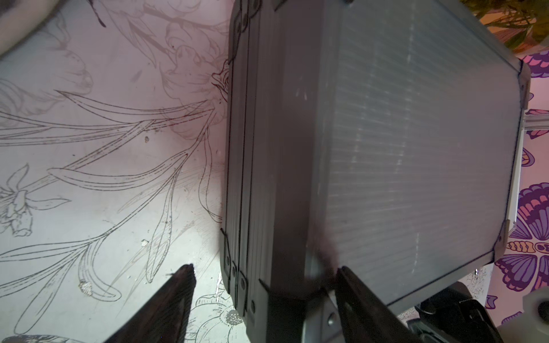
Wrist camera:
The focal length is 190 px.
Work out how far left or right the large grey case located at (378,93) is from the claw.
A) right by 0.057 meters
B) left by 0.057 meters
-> A
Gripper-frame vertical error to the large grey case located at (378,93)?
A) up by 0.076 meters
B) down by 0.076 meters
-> A
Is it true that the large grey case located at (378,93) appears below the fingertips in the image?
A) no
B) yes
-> A
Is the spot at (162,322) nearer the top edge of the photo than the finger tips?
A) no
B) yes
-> A
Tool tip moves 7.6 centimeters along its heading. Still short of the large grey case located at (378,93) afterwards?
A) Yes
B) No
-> B
